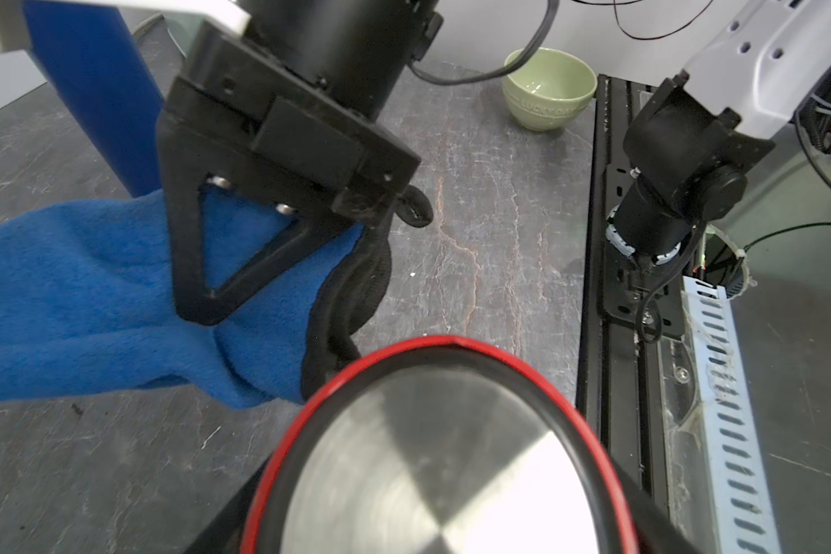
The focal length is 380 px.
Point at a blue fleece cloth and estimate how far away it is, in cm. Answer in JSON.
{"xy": [38, 311], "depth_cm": 11.6}
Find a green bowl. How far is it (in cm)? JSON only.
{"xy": [545, 108], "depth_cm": 44.3}
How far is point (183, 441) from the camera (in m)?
0.261
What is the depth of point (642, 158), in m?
0.311
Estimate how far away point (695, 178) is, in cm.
28.2
